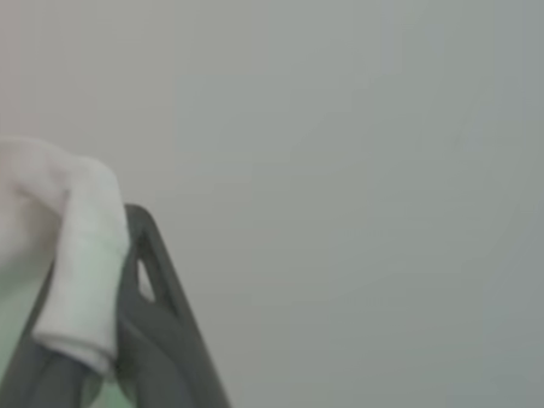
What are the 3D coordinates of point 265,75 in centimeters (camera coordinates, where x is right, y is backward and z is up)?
(-0.3, -31.8, 6.7)

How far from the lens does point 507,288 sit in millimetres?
334

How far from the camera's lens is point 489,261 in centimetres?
33.4

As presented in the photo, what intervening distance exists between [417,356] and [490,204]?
86 millimetres

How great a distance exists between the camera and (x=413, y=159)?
0.33 metres

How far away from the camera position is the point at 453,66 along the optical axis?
1.086 feet

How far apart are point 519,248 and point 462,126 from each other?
6.2cm

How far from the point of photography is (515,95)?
33.3cm

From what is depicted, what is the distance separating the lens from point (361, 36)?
0.32m

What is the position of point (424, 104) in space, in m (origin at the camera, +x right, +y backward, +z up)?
(0.074, -0.331, 0.051)

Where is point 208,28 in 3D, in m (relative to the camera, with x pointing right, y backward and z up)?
(-0.031, -0.312, 0.092)

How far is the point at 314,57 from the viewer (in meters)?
0.32

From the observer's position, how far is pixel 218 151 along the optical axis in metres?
0.32

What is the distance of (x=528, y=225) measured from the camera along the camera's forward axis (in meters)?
0.33
